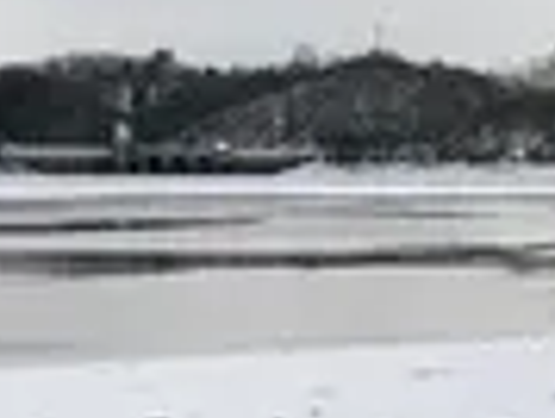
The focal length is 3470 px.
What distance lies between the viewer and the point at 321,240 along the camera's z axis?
5280cm

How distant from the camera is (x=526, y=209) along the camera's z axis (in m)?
77.5

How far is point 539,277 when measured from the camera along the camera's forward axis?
38.3m

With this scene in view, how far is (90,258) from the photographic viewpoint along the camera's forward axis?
44893 mm

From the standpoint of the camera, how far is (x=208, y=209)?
261 feet

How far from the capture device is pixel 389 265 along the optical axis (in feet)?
139

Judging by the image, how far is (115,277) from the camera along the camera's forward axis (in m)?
38.8

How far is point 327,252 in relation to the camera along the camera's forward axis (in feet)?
154
